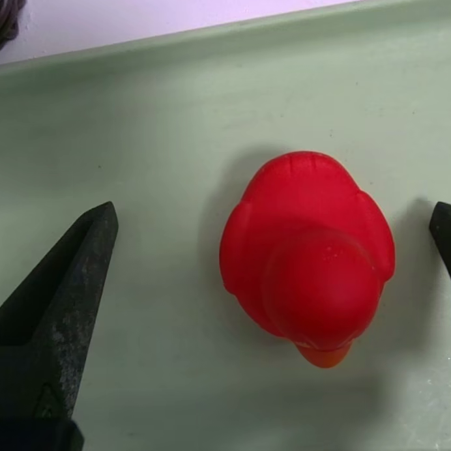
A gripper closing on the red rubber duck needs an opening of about 1.6in.
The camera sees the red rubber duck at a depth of 3.5in.
